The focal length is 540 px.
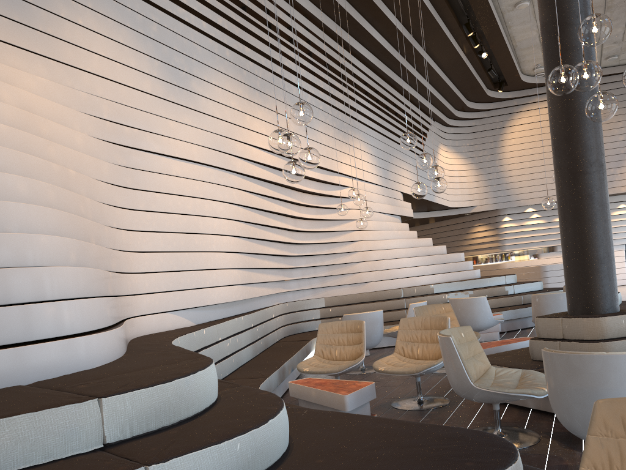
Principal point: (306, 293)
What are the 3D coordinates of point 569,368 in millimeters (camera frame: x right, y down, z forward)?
(1232, 350, 2528)

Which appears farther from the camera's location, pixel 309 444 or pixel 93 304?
pixel 93 304

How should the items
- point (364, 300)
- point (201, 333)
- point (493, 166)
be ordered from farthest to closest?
point (493, 166) → point (364, 300) → point (201, 333)

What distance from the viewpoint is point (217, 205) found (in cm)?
568

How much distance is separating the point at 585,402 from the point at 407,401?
256 cm

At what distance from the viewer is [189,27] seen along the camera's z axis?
5.50m

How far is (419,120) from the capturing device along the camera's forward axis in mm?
13479

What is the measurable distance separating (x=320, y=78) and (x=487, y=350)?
5221 millimetres

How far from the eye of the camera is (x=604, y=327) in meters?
4.05

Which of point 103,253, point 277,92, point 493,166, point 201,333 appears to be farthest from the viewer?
point 493,166

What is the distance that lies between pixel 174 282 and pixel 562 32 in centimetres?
383

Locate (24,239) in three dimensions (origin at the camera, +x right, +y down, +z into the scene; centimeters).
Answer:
(-142, -27, 271)

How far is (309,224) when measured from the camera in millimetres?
8394

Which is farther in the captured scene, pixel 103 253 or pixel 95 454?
pixel 103 253

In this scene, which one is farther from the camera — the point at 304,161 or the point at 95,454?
the point at 304,161

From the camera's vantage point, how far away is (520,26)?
11556 millimetres

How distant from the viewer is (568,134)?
4.24 metres

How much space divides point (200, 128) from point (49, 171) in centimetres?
235

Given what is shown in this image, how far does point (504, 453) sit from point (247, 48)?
591cm

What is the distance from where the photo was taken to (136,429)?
189 centimetres

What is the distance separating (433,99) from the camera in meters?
13.6

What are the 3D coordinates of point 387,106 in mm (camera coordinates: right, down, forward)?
(1704, -3944, 11406)

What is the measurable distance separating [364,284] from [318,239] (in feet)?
4.12
